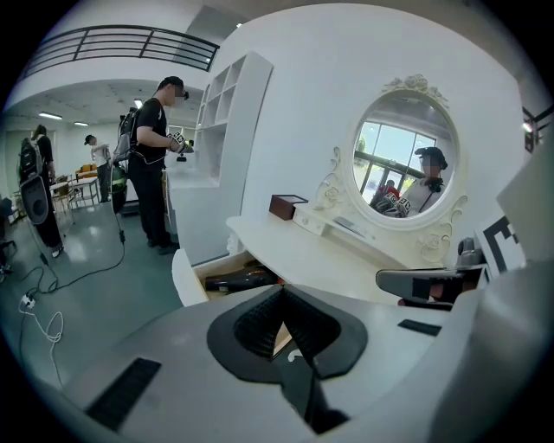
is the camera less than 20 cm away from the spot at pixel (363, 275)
No
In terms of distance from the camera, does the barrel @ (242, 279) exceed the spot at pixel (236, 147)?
No
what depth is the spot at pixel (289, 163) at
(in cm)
77.6 cm
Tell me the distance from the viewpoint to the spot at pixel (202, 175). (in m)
1.175 m
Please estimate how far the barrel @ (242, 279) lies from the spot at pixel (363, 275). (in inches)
15.5 in
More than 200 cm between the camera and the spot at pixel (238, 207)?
No
